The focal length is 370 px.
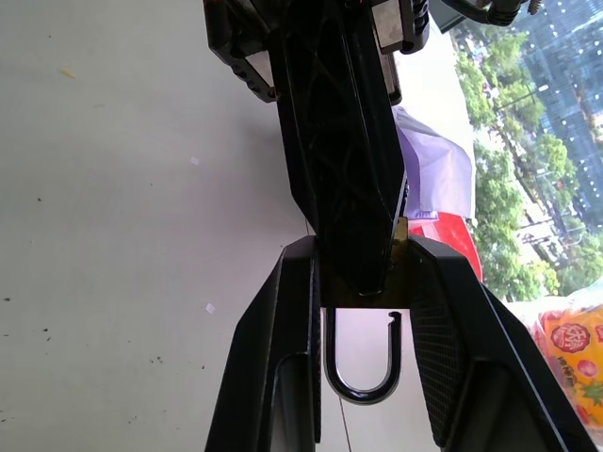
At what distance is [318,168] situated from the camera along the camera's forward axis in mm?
87

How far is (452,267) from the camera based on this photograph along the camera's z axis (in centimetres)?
7.3

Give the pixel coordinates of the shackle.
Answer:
(363, 388)

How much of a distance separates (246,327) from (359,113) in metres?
0.052

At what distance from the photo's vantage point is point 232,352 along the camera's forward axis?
2.50 inches

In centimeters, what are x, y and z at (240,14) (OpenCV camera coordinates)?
(-1.6, -5.9, 10.2)

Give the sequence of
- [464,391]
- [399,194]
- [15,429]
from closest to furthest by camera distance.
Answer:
[464,391]
[399,194]
[15,429]

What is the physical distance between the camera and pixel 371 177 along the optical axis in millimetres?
82

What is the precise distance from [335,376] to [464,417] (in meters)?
0.035

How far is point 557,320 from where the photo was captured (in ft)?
1.129

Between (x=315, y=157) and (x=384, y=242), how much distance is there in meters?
0.025

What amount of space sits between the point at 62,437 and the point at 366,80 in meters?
0.148

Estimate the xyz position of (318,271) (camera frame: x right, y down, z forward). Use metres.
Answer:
(0.005, 0.011, 0.086)

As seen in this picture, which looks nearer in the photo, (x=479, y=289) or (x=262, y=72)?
(x=479, y=289)

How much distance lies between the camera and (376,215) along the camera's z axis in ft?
0.273

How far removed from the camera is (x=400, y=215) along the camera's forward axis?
3.60 inches

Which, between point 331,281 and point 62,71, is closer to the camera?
point 331,281

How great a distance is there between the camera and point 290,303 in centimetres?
6.9
